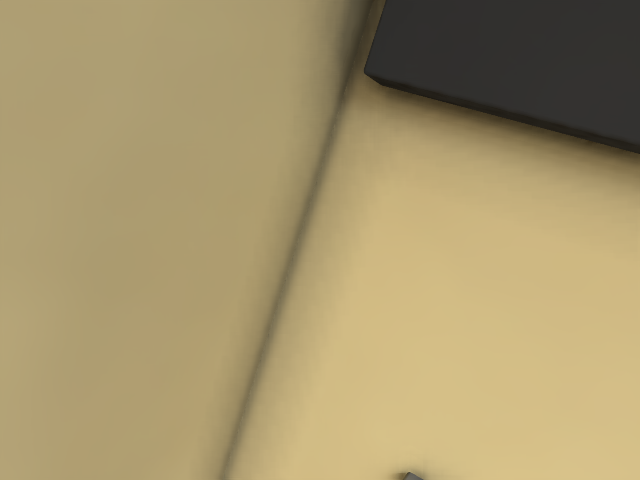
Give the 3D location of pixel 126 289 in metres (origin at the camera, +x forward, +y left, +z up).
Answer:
(0.187, 0.069, -0.018)

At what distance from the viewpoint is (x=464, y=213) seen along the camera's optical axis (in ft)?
0.823

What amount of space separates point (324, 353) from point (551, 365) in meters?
0.114

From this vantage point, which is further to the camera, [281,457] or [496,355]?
[281,457]

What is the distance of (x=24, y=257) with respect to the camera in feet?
0.480

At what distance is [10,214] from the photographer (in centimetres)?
13.8

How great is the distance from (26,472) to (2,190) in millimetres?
103

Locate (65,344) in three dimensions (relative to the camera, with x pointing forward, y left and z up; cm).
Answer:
(17.1, 8.3, -3.4)

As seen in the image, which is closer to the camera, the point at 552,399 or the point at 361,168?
the point at 552,399

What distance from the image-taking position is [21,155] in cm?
13.5

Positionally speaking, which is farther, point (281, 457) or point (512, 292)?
point (281, 457)

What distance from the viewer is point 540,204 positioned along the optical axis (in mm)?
236

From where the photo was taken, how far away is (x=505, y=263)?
0.244 m

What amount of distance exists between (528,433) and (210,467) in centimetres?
17.5

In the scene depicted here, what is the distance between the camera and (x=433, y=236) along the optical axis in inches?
10.16

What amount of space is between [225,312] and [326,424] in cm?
9.1

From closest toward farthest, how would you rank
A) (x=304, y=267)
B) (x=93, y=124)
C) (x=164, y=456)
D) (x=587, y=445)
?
(x=93, y=124) < (x=587, y=445) < (x=164, y=456) < (x=304, y=267)

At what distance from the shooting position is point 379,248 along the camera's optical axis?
27.1 cm

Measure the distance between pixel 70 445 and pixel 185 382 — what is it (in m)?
0.061

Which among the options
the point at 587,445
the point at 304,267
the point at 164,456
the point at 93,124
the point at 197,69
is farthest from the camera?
the point at 304,267

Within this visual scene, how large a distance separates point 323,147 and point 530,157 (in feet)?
0.338

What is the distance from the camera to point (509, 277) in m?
0.243

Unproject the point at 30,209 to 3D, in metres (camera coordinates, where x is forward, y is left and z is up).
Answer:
(0.142, 0.079, 0.008)
